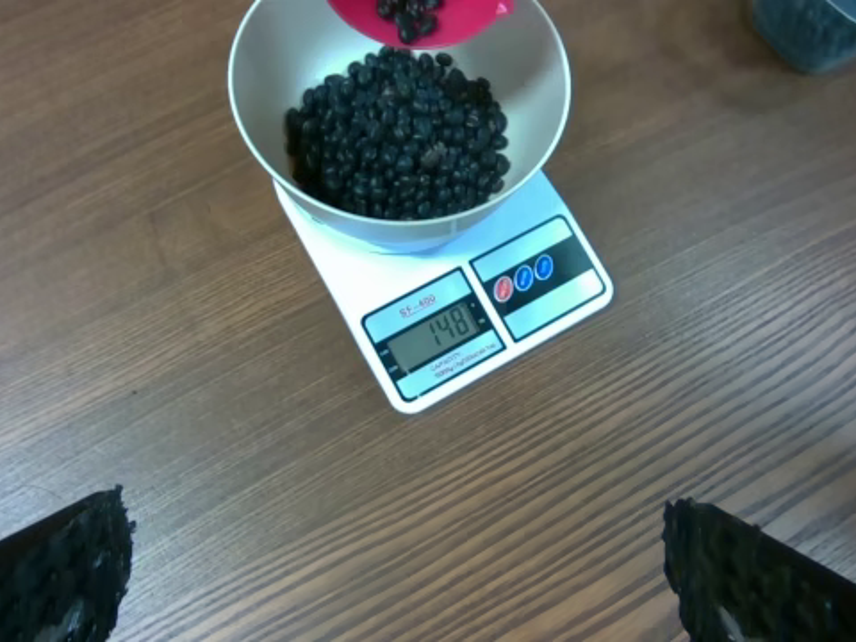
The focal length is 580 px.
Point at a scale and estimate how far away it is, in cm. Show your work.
Position in the image: (452, 309)
Edges: (337, 304), (552, 187)
Size in the image = √((552 - 337)² + (304 - 187)²) = 245 px
Real size ≈ 14.9 cm
Distance = focal length · real size / size in the image = 580 · 14.9 / 245 = 35.3 cm
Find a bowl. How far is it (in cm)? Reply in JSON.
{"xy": [296, 45], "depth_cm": 32.0}
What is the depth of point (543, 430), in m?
0.338
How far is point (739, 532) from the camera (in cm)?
8.1
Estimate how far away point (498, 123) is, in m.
0.334
